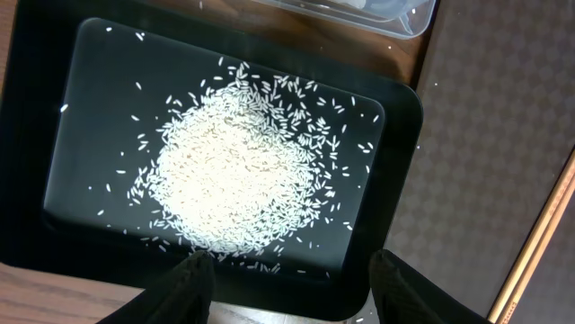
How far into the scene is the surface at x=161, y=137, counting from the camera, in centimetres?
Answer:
22.7
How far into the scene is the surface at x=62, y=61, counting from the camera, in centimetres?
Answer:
20.9
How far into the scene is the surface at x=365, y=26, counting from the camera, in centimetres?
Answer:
23.5
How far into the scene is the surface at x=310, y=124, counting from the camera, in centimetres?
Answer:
24.0
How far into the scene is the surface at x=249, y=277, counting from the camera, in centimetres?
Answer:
24.5
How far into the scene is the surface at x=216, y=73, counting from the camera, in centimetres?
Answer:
22.6
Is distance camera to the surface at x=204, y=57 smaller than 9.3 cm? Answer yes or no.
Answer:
No
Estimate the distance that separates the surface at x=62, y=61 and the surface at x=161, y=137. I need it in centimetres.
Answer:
8.5
